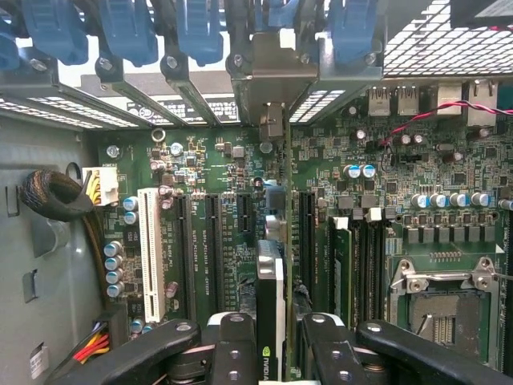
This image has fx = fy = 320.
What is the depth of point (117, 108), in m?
0.14
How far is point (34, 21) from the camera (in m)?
0.08
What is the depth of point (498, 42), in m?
0.12
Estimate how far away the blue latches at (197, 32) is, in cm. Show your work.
Real size ~ 1.1 cm
Opposite edges: (178, 33), (220, 31)
Apparent size = sqrt((220 - 178)**2 + (33 - 31)**2) = 42 px
Depth = focal length * real size / apparent size = 320 * 1.1 / 42 = 8.4 cm
